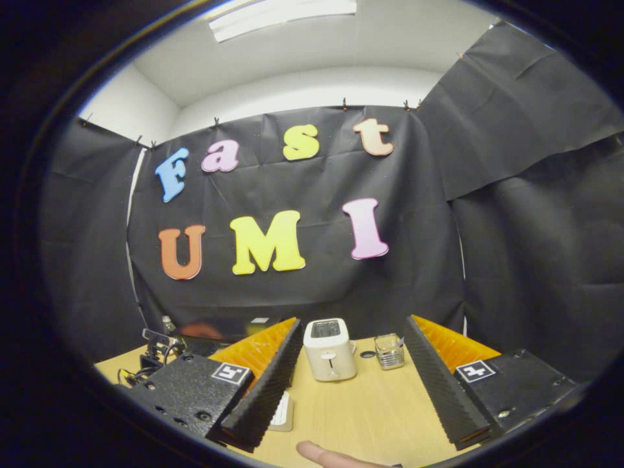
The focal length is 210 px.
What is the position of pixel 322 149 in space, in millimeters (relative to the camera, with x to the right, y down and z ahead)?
(40, -504, 1019)

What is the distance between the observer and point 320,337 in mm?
499

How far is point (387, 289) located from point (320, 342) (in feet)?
1.624

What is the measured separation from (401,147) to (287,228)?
746 millimetres

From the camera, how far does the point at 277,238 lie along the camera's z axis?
94.6 cm

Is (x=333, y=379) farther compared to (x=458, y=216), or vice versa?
(x=458, y=216)

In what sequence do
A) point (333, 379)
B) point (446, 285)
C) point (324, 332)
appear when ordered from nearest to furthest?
point (333, 379), point (324, 332), point (446, 285)

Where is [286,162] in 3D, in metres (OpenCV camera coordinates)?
(-0.143, -0.418, 1.023)

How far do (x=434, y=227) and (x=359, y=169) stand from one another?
1.593 ft

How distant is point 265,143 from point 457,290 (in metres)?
1.323

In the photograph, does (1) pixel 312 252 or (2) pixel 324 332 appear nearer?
(2) pixel 324 332

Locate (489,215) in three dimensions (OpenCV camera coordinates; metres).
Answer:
(0.673, -0.089, 0.583)

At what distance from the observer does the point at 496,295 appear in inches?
20.95

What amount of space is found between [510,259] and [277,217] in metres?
0.999

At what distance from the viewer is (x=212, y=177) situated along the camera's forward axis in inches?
40.69

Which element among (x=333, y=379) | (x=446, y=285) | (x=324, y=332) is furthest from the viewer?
(x=446, y=285)

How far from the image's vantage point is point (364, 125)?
3.317 feet

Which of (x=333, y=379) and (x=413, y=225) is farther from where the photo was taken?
(x=413, y=225)

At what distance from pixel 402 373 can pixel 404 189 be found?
2.880 feet

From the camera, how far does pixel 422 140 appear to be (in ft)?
3.057

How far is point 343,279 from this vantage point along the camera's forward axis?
0.863 metres

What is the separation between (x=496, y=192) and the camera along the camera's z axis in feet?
1.699

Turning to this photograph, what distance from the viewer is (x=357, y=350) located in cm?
64.0
